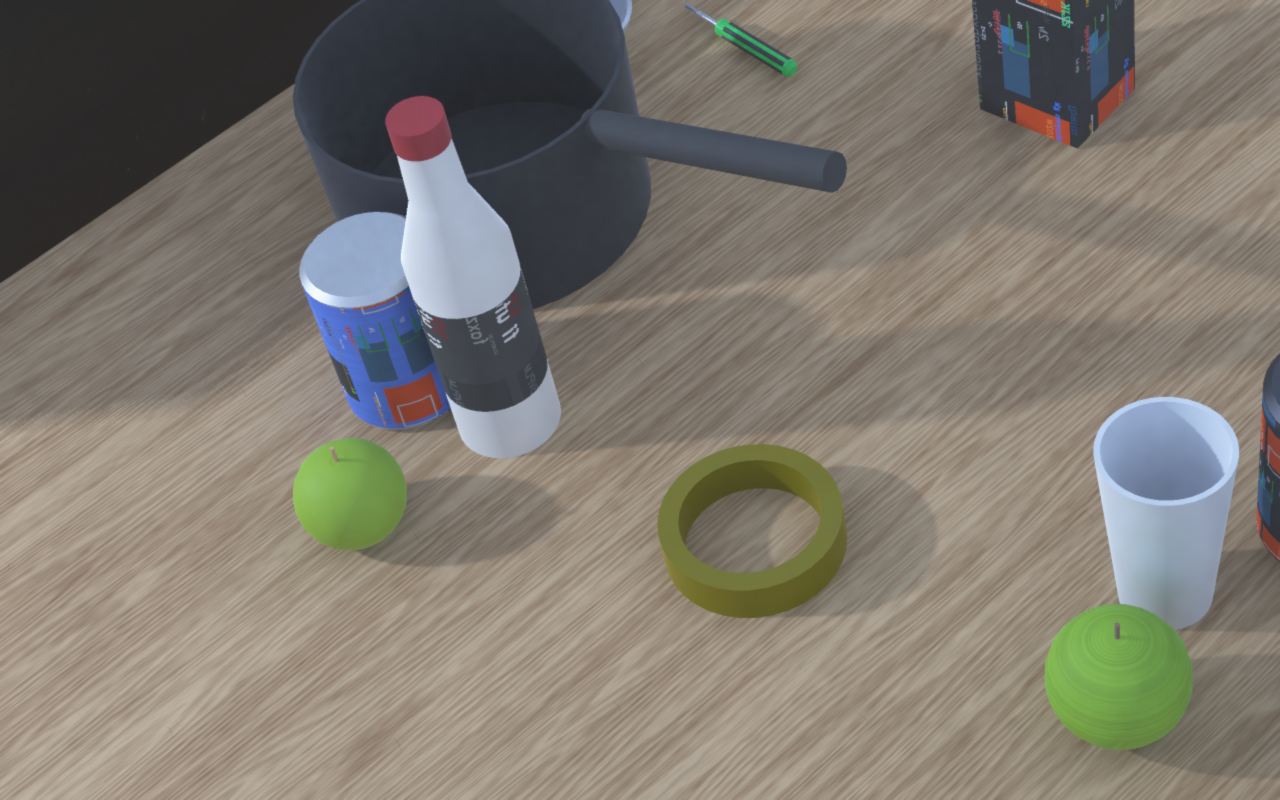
For the bottle located at x=470, y=293 versus the pot located at x=509, y=113, the deeper object is the pot.
The vector from the cup located at x=1161, y=533 to point x=576, y=787 has a length of 1.0 feet.
The z-distance from the camera to the can located at x=372, y=322 is 4.2 feet.
As far as I can tell, the cup located at x=1161, y=533 is 3.6 feet from the camera.
